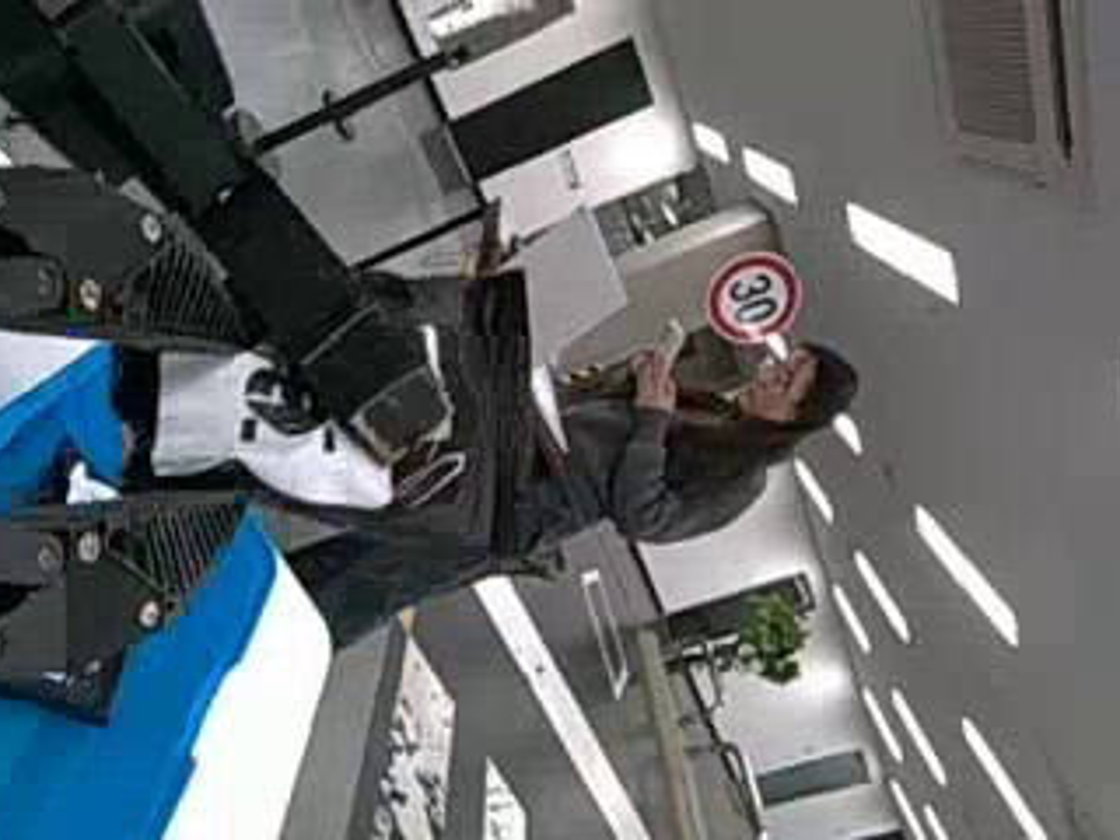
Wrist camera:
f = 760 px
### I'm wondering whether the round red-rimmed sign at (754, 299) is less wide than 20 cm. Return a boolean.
false

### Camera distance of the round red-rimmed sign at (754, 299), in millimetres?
Roughly 3690 mm from the viewpoint.

